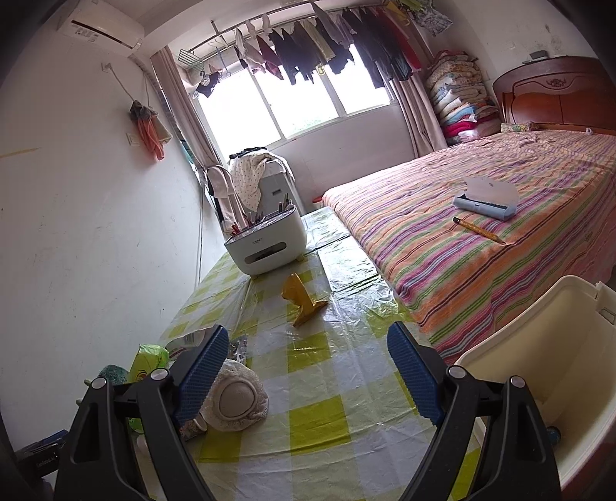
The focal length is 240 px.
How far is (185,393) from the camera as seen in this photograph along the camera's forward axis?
0.067 meters

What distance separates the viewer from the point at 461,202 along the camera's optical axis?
1.370 feet

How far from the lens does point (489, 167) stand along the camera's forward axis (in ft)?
2.012

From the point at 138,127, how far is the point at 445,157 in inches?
68.69

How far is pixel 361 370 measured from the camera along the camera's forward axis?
226 millimetres

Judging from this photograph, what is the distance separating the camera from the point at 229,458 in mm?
170

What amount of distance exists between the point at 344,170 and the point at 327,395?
8.999 ft

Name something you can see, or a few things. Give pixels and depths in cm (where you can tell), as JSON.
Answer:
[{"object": "cream plastic bin", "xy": [538, 370]}, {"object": "yellow wrapper", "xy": [302, 301], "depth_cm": 35.2}, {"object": "white tissue-box organiser", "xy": [267, 243], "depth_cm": 56.3}]

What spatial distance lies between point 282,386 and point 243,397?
0.052 meters

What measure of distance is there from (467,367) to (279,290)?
0.396 metres

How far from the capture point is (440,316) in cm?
27.2

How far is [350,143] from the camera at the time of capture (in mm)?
2525

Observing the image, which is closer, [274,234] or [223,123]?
[274,234]

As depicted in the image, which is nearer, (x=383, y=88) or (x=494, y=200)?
(x=494, y=200)

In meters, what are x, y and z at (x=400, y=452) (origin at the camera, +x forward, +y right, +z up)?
(0.128, 0.071, -0.146)

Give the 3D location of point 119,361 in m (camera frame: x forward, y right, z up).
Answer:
(0.525, -0.597, -0.314)

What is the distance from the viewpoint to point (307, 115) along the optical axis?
8.021ft

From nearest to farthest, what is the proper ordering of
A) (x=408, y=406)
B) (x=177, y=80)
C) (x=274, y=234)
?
(x=408, y=406), (x=274, y=234), (x=177, y=80)
